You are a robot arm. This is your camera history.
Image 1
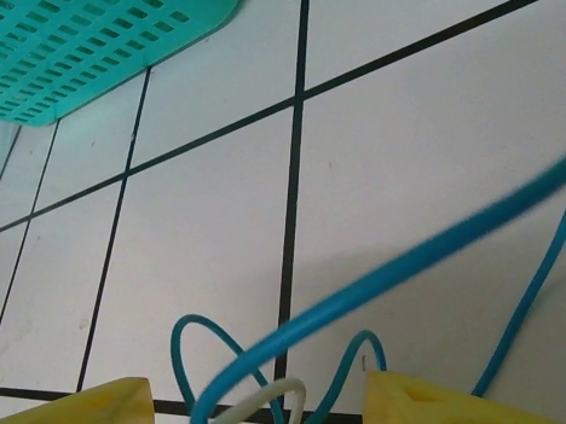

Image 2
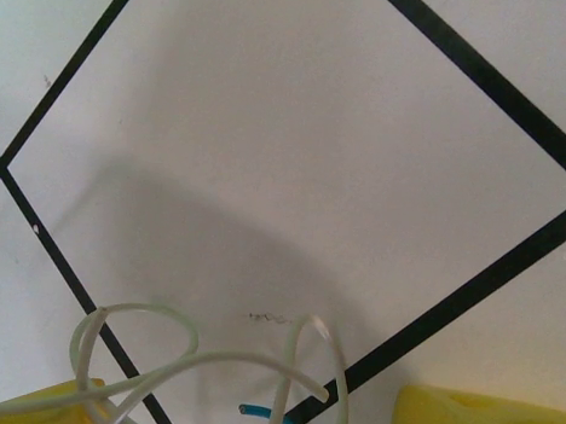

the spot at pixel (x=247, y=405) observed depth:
10 cm.
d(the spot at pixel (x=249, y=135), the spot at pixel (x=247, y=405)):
5 cm.
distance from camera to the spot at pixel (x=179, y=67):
10 cm.
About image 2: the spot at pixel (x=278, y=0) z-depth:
9 cm.
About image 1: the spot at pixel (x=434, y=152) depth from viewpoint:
12 cm.
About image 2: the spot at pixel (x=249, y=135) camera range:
10 cm.
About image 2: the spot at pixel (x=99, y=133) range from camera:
11 cm.
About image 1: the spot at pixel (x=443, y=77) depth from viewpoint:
13 cm.
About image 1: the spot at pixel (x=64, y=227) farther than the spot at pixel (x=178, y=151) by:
4 cm.
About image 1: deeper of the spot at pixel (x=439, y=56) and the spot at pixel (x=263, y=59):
The spot at pixel (x=263, y=59).
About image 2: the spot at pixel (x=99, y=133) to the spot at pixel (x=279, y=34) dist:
5 cm.
